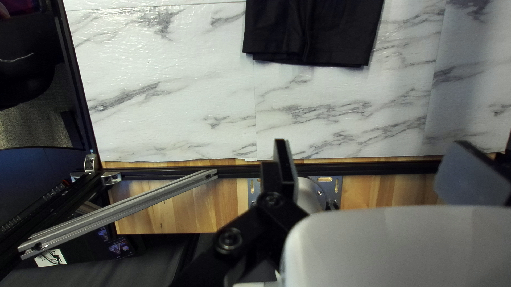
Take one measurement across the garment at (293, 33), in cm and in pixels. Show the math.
Actual span ≈ 20.8 cm
Edges: (244, 33), (375, 33)
Span in pixels = 375 − 244 = 131 px
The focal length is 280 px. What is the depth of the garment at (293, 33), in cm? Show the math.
Distance = focal length × actual span ÷ span in pixels = 280 × 20.8 ÷ 131 = 44.5 cm
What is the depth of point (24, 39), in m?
0.820
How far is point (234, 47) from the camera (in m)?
0.472
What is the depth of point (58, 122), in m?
1.469
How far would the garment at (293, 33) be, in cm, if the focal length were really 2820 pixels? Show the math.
Distance = focal length × actual span ÷ span in pixels = 2820 × 20.8 ÷ 131 = 447.8 cm
